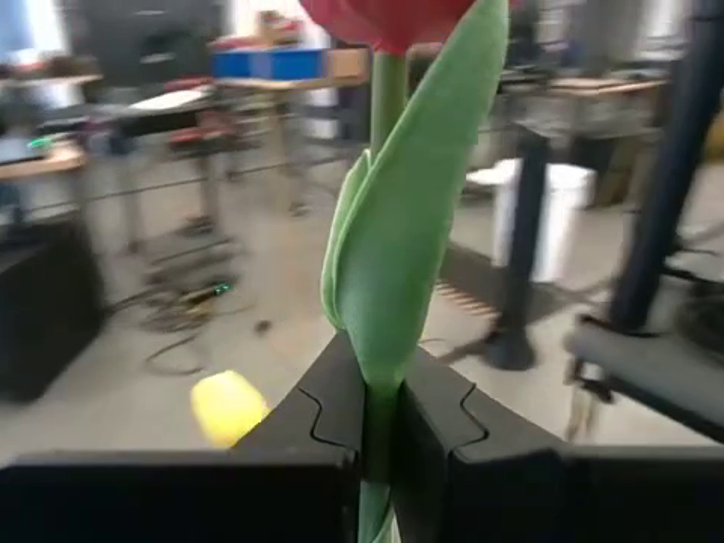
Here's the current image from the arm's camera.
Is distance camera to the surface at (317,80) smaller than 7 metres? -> Yes
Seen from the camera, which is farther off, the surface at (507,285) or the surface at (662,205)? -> The surface at (507,285)
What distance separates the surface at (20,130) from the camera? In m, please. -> 2.39 metres
